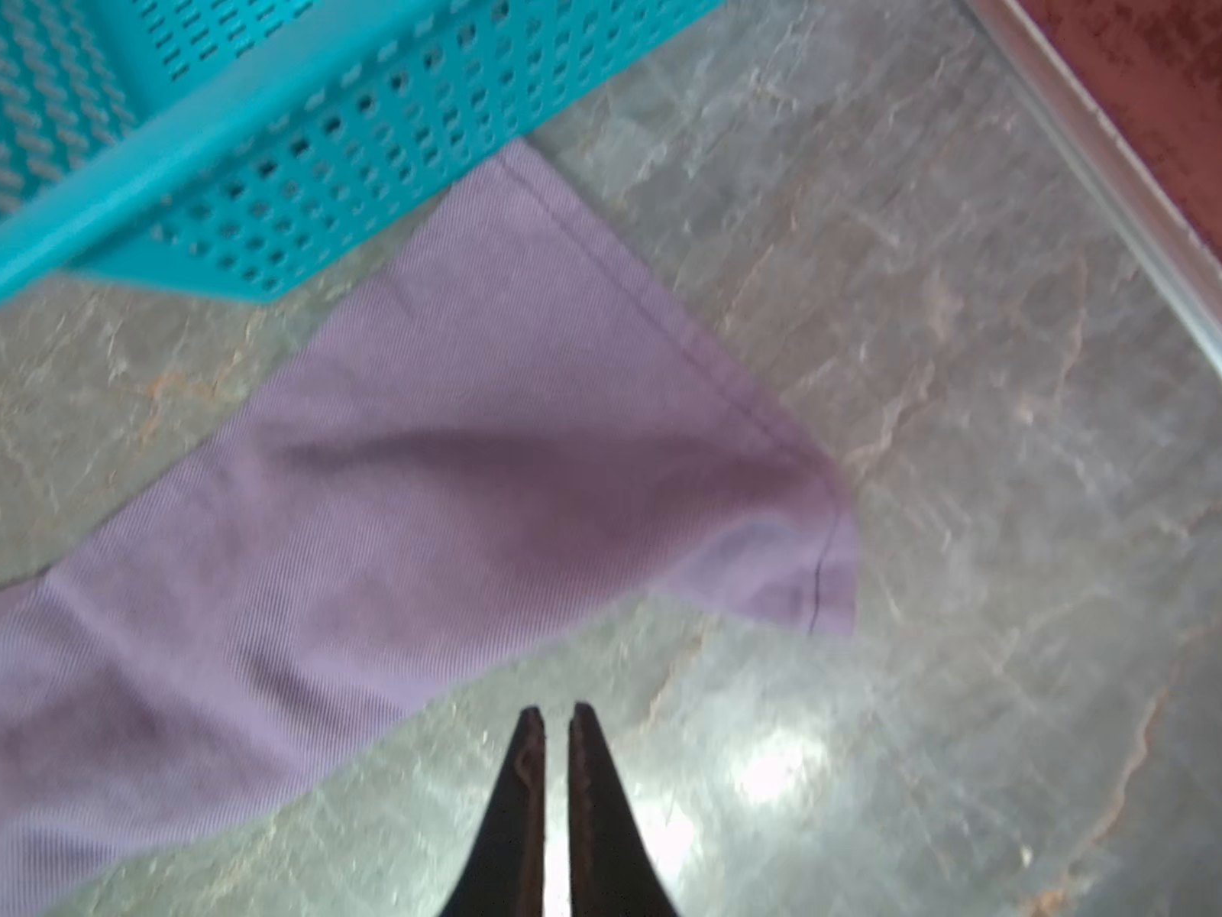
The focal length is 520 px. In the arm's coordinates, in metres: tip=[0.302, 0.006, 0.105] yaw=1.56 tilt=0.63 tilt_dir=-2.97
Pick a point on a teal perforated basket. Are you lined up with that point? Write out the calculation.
Teal perforated basket: at (63, 255)
Spot straight below the gripper: (578, 635)
Offset right in the picture: about -0.099 m
Offset up in the picture: about 0.090 m
Picture right, in the arm's axes = (cos(yaw), sin(yaw)) = (cos(1.56), sin(1.56)) = (0.011, 1.000)
Picture up, in the arm's axes = (-sin(yaw), cos(yaw)) = (-1.000, 0.011)
Move = offset right * picture right + offset up * picture up = -0.099 * (0.011, 1.000) + 0.090 * (-1.000, 0.011) = (-0.091, -0.098) m
Target = tip + move = (0.302, 0.006) + (-0.091, -0.098) = (0.211, -0.092) m
Distance to move = sqrt((-0.091)^2 + (-0.098)^2) = 0.134 m
Lined up (within 0.02 m)? 0.134 >= 0.02, so no
